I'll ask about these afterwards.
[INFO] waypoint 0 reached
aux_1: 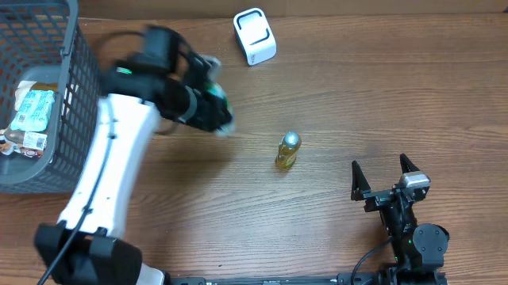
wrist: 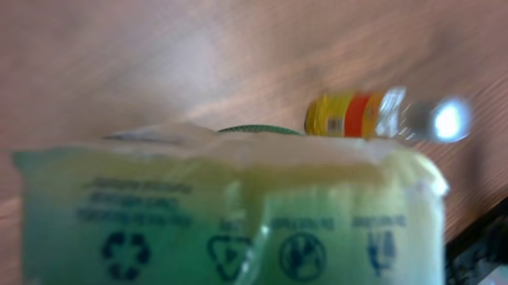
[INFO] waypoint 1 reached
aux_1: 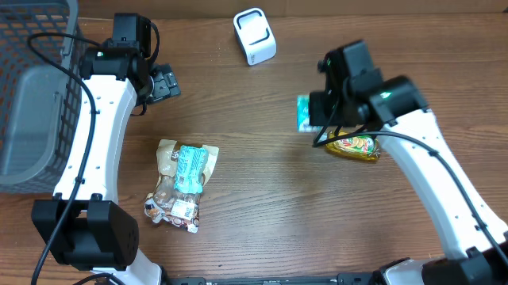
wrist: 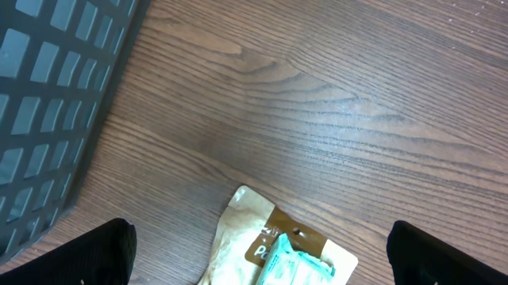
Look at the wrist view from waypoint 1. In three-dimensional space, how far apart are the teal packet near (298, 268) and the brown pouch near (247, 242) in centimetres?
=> 5.5
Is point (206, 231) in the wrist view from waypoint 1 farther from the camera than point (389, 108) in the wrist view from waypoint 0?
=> Yes.
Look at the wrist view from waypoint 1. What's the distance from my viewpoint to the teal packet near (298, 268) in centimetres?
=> 24.8
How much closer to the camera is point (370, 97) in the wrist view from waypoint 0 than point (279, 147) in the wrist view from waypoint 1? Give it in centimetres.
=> 4.4
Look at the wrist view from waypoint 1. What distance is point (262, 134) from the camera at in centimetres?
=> 27.4
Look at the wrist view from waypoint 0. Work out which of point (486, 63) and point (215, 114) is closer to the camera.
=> point (215, 114)
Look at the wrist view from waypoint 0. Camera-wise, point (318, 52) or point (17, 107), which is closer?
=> point (17, 107)
